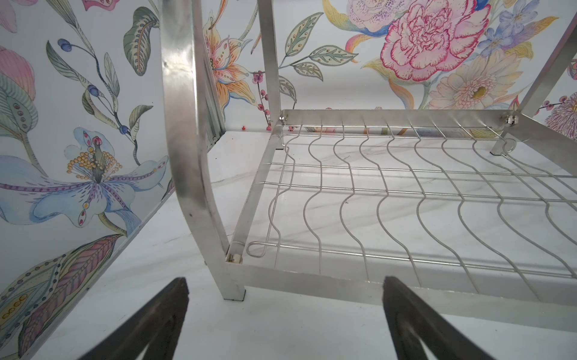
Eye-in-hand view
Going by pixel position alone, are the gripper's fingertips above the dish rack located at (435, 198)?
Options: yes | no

no

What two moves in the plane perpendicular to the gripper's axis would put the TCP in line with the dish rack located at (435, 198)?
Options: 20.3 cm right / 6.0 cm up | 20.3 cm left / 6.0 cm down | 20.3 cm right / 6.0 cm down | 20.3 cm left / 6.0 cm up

20.3 cm right / 6.0 cm down

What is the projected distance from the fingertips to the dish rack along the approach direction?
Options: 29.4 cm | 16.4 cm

16.4 cm

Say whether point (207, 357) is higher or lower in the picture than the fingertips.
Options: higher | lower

lower

